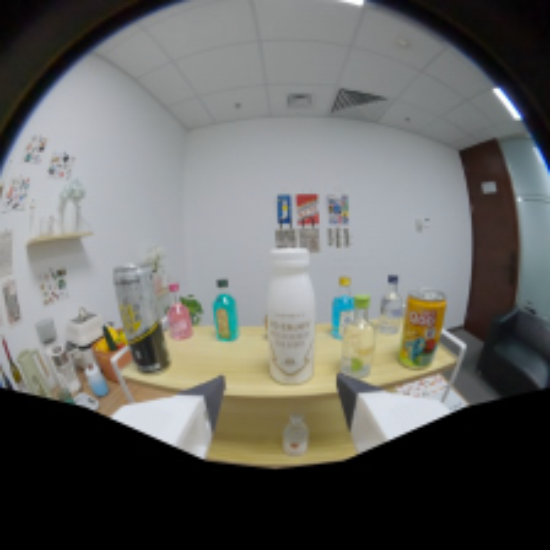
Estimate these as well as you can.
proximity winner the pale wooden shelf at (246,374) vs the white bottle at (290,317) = white bottle
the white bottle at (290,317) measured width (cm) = 5
